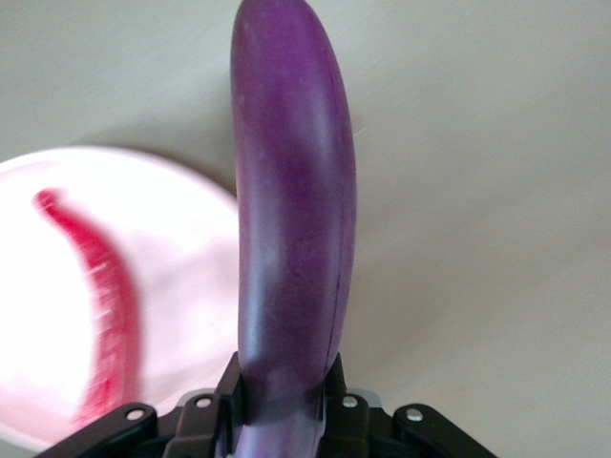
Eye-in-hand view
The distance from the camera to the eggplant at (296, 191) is 0.116 meters.
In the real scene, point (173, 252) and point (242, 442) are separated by 0.121 meters, point to point.
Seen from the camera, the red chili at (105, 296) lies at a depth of 0.223 meters.
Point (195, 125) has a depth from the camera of 0.205 meters.
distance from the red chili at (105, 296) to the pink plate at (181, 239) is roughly 0.059 meters
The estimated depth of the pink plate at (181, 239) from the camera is 0.219 meters.
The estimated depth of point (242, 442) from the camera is 0.137 meters.
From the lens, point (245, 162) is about 0.120 meters away.
